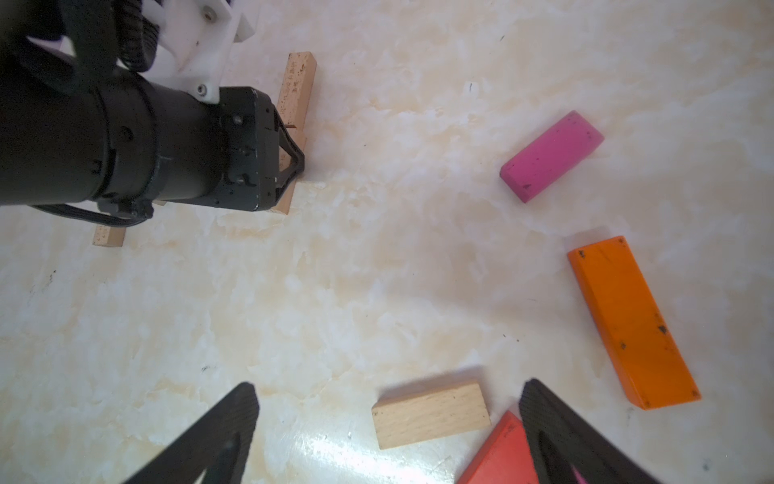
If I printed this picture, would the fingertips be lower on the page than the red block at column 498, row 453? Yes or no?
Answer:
No
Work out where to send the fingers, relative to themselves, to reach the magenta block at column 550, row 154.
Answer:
0.114 metres right, 0.055 metres up, 0.132 metres forward
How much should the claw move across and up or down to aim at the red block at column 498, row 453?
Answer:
0.069 metres right, 0.094 metres down
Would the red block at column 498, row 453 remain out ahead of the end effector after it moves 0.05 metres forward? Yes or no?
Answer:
No
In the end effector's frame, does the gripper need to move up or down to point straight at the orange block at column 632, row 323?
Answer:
Down
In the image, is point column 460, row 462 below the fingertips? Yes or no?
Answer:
Yes
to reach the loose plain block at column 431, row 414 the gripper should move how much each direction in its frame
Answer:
0.031 metres right, 0.088 metres down, 0.051 metres forward
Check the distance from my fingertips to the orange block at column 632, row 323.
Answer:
0.161 metres
